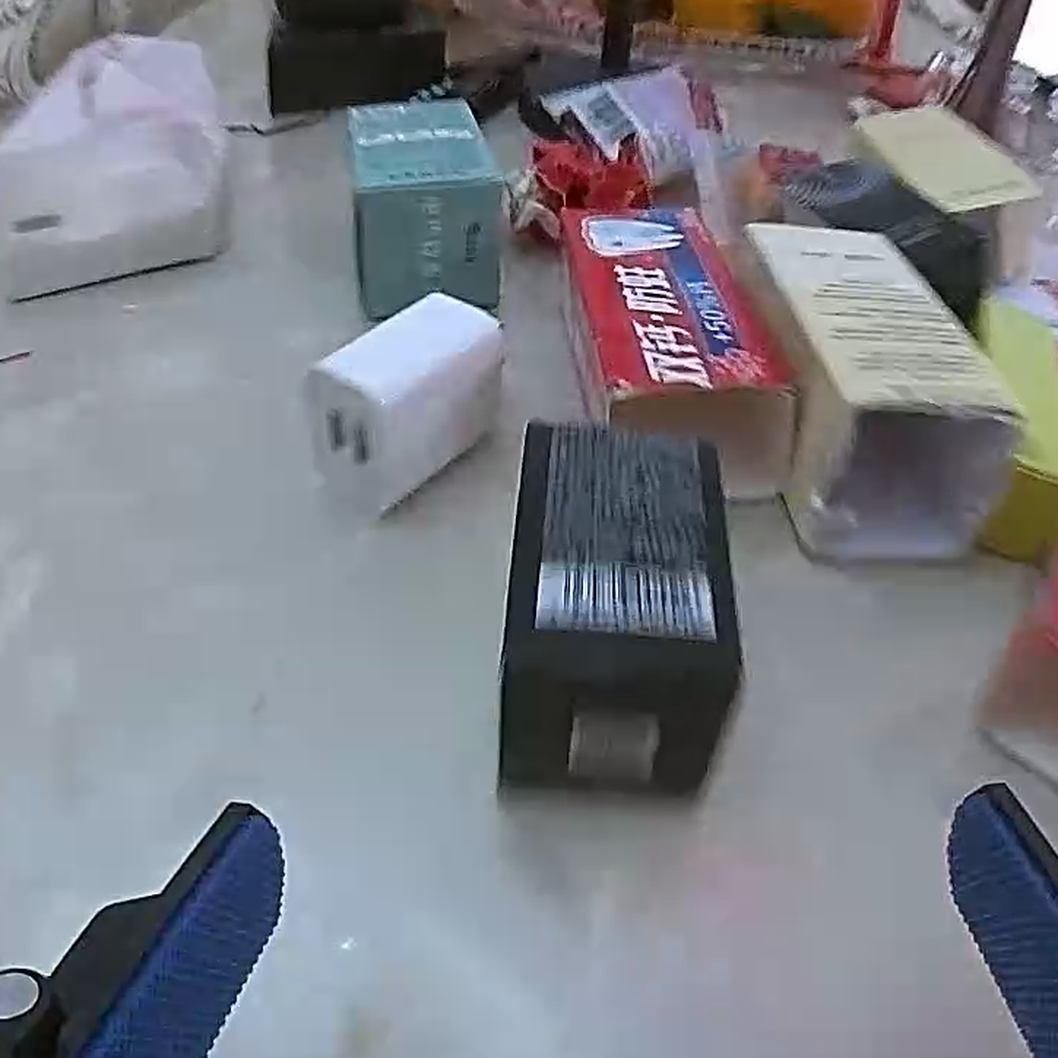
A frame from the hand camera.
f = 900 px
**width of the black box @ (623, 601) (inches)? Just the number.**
1.5

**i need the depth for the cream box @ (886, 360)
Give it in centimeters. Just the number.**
20.1

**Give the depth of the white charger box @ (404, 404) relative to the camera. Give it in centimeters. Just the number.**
19.5

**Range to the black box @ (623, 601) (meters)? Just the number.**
0.148

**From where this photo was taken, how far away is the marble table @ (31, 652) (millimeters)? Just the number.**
173

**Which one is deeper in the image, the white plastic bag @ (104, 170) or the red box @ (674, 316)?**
white plastic bag

